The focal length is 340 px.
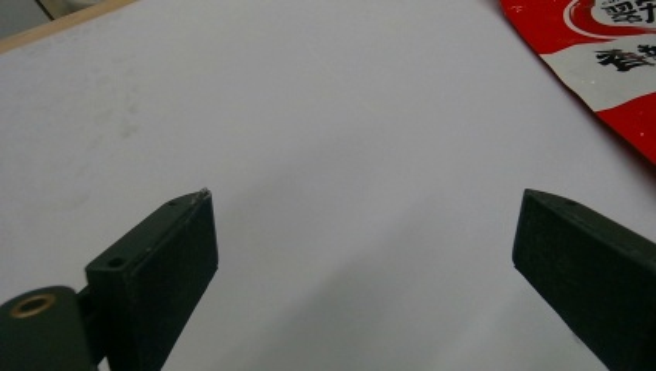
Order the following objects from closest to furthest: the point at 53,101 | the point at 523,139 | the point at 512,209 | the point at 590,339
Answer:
1. the point at 590,339
2. the point at 512,209
3. the point at 523,139
4. the point at 53,101

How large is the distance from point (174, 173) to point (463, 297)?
16.5cm

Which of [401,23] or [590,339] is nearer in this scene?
[590,339]

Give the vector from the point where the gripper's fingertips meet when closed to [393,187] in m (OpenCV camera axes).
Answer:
(0.024, -0.006, 0.060)

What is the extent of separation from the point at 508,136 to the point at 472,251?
0.245ft

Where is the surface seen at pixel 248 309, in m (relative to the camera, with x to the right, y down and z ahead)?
(-0.035, 0.054, 0.144)

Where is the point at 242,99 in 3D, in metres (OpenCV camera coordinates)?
(-0.058, -0.058, 0.227)

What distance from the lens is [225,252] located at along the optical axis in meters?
0.16

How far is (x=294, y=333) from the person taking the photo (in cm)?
13.7

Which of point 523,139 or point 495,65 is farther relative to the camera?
point 495,65

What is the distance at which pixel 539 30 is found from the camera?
0.23 meters

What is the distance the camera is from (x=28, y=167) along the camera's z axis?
210mm

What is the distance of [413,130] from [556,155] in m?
0.07

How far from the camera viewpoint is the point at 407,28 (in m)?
0.25

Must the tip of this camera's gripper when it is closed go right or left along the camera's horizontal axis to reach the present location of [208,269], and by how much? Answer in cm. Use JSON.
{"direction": "left", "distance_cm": 4.1}

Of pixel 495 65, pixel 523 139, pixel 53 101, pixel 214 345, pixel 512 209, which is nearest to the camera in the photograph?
pixel 214 345

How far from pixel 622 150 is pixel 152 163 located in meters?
0.26

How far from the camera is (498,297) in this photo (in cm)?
13.7

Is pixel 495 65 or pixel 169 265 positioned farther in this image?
pixel 495 65

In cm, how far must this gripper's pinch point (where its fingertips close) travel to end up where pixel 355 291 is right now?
4.9

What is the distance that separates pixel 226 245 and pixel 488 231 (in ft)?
0.41

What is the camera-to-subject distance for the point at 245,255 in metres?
0.16

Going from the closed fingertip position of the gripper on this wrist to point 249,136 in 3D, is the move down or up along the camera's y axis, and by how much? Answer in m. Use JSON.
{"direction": "up", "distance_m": 0.037}

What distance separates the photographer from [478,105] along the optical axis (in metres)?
0.20

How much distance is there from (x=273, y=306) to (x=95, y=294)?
0.09 meters

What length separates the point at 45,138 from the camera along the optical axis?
0.23 m

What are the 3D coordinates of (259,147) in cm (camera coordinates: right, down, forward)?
(-4.1, -2.3, 20.0)
